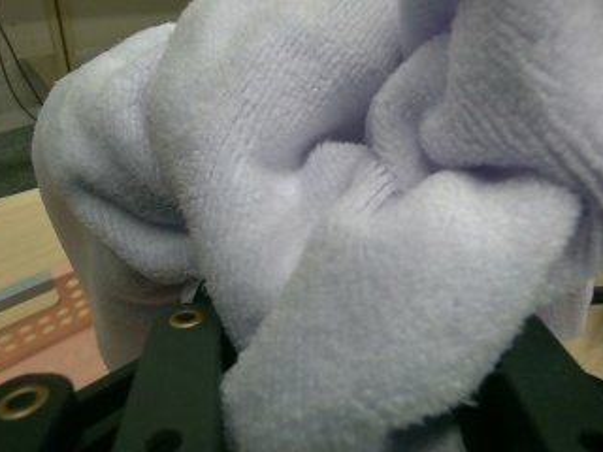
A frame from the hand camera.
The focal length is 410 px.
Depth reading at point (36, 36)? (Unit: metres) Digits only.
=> 1.261
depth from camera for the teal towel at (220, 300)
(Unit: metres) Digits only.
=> not in this picture
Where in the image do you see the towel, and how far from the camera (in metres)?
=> (375, 234), 0.060m
